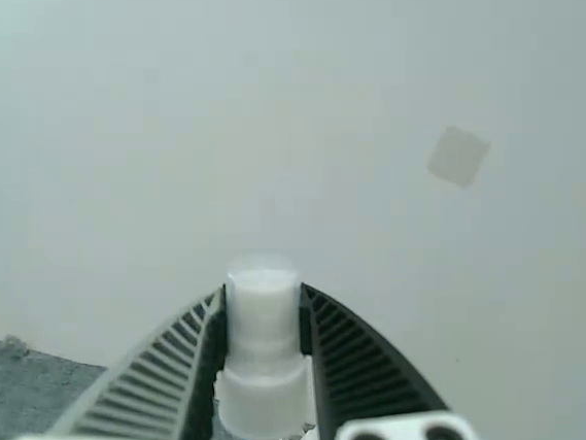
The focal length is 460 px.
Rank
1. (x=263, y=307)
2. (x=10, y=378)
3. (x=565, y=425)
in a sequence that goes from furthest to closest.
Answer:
(x=565, y=425) → (x=10, y=378) → (x=263, y=307)

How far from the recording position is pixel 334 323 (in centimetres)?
11.0

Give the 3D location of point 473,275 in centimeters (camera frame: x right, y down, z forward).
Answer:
(22.7, 7.0, 58.7)

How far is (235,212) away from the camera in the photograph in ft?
1.772

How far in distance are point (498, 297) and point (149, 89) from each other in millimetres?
491

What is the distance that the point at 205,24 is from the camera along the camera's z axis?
1.638 feet

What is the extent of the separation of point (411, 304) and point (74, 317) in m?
0.402

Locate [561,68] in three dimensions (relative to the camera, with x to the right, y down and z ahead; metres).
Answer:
(0.321, -0.181, 0.556)

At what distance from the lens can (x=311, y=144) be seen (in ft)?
1.760

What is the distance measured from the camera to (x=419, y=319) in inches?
23.15

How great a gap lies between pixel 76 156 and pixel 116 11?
0.521ft

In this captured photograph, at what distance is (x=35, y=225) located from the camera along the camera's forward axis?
51.7cm

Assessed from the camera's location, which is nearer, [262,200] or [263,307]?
[263,307]

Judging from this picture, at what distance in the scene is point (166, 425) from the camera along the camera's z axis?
0.079 meters

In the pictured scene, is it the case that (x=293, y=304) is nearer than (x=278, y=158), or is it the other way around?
(x=293, y=304)

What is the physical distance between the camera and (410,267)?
576mm

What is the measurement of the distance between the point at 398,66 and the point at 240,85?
0.594 ft

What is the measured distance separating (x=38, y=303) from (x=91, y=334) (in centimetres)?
6.8

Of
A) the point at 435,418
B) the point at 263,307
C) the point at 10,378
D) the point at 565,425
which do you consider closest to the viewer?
the point at 435,418

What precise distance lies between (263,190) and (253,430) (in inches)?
16.58

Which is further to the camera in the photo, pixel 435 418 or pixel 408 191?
pixel 408 191

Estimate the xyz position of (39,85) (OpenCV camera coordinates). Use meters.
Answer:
(-0.269, -0.143, 0.494)

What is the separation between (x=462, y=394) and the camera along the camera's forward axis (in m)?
0.611
